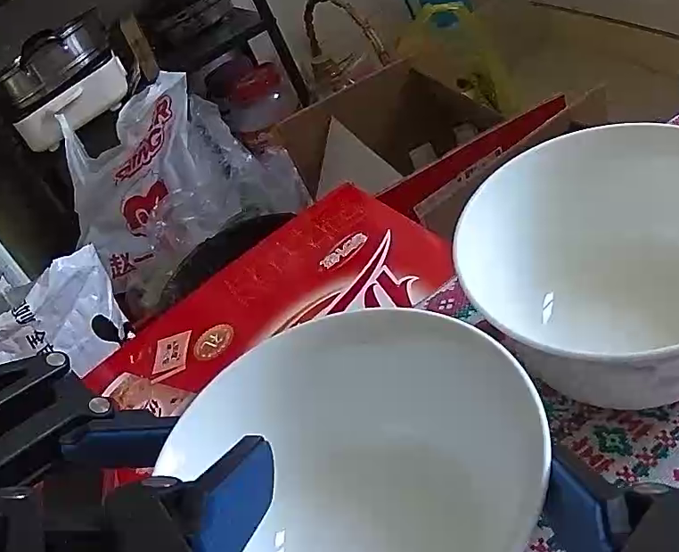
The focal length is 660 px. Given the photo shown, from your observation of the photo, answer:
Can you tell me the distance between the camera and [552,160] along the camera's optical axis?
234mm

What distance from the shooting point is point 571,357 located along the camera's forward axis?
0.161 meters

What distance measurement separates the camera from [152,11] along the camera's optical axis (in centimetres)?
130.6

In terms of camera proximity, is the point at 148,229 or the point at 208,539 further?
the point at 148,229

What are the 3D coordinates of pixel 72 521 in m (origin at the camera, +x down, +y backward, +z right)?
(0.036, -0.088, -0.040)

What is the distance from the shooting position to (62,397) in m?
0.202

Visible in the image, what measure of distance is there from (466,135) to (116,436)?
883 mm

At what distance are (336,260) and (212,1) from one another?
3.220 ft

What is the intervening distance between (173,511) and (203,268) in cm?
87.0

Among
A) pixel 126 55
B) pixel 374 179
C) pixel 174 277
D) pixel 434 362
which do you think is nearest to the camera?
pixel 434 362

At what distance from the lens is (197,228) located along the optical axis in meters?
1.037

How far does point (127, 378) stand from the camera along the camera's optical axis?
571 mm

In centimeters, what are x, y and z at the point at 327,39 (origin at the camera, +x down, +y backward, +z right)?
(-56.6, -152.7, -3.7)

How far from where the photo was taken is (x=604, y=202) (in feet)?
0.759

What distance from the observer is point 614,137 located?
0.228m

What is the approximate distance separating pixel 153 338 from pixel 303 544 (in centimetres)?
46.5

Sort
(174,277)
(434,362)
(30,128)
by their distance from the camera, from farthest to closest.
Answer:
(30,128), (174,277), (434,362)

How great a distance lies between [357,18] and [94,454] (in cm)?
126.9

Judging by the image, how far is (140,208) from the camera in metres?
1.122

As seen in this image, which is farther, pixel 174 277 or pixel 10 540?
pixel 174 277

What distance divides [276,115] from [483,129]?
1.908 ft

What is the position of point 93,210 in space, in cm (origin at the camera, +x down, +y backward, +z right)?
(-11.9, -114.5, -44.8)

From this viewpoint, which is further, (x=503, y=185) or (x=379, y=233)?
(x=379, y=233)
